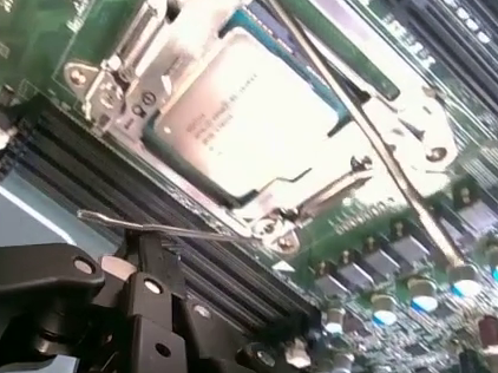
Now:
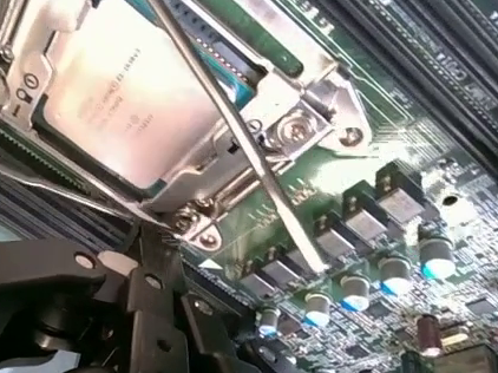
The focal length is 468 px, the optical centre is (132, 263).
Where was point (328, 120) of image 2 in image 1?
[419, 139]
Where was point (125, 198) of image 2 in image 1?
[216, 205]
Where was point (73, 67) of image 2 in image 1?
[191, 88]
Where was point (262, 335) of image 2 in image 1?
[326, 333]
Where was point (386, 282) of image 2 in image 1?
[456, 284]
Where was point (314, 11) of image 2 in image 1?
[418, 46]
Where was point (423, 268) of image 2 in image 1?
[493, 272]
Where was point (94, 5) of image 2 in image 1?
[221, 36]
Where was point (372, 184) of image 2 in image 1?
[449, 196]
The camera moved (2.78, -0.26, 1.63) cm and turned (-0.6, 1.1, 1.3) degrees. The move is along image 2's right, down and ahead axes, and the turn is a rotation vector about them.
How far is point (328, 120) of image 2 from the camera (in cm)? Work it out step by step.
Same point in image 1: (419, 139)
Lens distortion: small
Corrected for the turn = (419, 139) rotated by (0.6, -1.1, -1.3) degrees = (405, 129)
Shift in x = 405 − 328 = 77 px
Pixels from centre = 405 − 132 = 273 px
Depth = (focal length × move right − pixels from centre × move ahead) ÷ shift = (468 × 2.78 − 273 × 1.63) ÷ 77 = (1301.04 − 444.99) ÷ 77 = 856.05 ÷ 77 = 11.1 cm
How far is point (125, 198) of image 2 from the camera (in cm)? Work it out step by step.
Same point in image 1: (216, 205)
Lens distortion: small
Corrected for the turn = (216, 205) rotated by (0.6, -1.1, -1.3) degrees = (205, 198)
Shift in x = 205 − 125 = 80 px
Pixels from centre = 205 − 132 = 73 px
Depth = (focal length × move right − pixels from centre × move ahead) ÷ shift = (468 × 2.78 − 73 × 1.63) ÷ 80 = (1301.04 − 118.99) ÷ 80 = 1182.05 ÷ 80 = 14.8 cm
